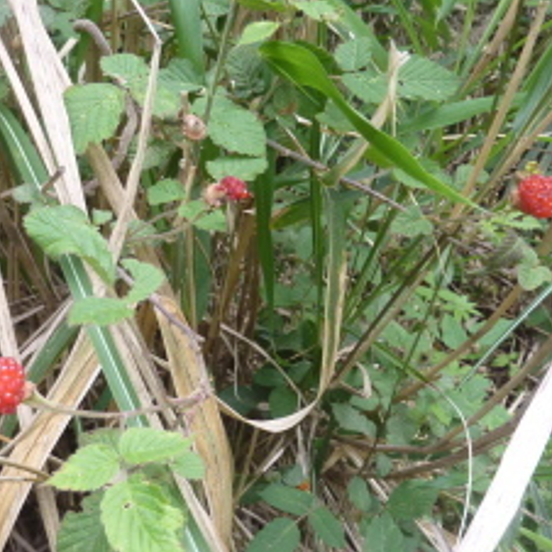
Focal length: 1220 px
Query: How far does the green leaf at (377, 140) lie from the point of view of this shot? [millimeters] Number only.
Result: 430
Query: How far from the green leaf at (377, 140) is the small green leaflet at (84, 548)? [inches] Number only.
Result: 6.8
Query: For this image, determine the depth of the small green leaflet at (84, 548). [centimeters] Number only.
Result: 40.3
